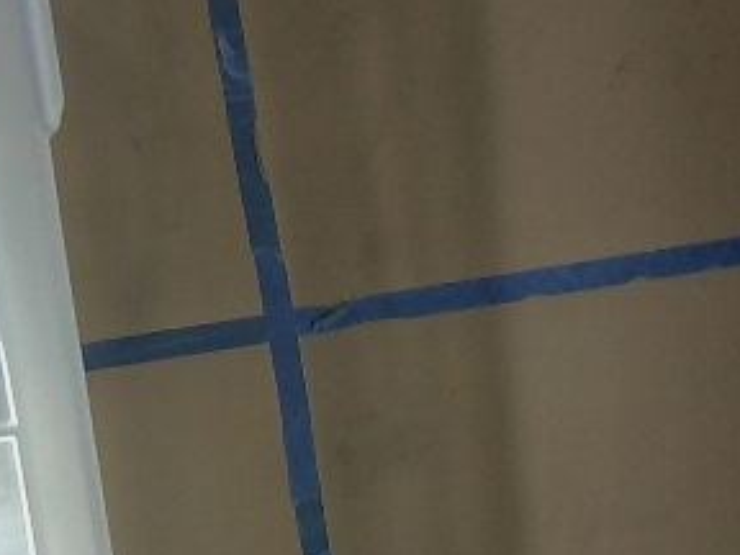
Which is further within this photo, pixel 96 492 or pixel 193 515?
pixel 193 515

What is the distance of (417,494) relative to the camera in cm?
41.4

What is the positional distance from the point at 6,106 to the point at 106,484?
0.204m

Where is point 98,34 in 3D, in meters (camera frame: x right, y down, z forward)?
(-0.088, -0.078, 0.393)

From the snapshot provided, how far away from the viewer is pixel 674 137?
0.408 metres

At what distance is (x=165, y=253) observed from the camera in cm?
40.1

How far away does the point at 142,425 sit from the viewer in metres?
0.406

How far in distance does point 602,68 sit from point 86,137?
17.0cm

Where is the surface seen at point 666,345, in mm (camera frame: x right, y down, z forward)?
(101, 24, 414)

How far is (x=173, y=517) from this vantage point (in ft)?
1.343

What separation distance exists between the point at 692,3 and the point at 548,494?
0.554 feet

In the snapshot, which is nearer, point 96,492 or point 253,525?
point 96,492

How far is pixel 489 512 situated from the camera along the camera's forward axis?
416mm

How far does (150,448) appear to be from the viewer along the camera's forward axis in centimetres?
40.7

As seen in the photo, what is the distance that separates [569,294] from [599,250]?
18 mm

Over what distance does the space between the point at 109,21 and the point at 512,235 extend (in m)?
0.149

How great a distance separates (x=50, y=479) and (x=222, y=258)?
0.591 ft

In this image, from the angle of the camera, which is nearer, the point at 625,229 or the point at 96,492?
the point at 96,492

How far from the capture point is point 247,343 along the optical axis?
40.5cm

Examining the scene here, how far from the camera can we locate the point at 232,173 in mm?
400

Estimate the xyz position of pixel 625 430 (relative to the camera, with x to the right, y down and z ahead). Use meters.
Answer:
(0.088, 0.053, 0.416)
